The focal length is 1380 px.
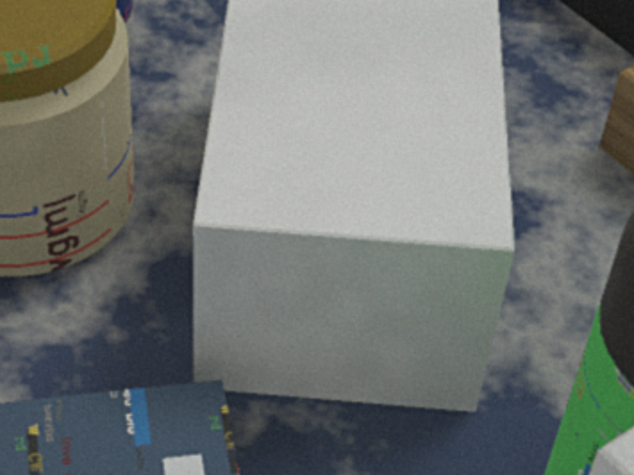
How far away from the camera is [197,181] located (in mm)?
523

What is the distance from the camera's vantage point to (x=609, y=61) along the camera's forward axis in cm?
58.8

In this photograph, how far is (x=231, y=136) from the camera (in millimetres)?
426

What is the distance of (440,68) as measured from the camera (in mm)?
454

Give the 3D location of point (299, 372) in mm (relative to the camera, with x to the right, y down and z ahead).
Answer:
(-6, 43, 445)

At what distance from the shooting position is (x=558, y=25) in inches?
23.76

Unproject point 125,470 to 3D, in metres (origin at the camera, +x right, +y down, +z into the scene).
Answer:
(-0.056, 0.069, 0.404)

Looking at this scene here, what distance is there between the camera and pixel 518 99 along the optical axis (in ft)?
1.86

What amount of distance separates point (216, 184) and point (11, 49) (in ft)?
0.26

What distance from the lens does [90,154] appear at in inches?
17.86

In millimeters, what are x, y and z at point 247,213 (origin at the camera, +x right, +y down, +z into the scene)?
(-20, -7, 403)

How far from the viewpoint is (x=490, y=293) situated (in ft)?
1.36

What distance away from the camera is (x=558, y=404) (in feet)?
1.51

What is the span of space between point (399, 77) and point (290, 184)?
0.06 meters
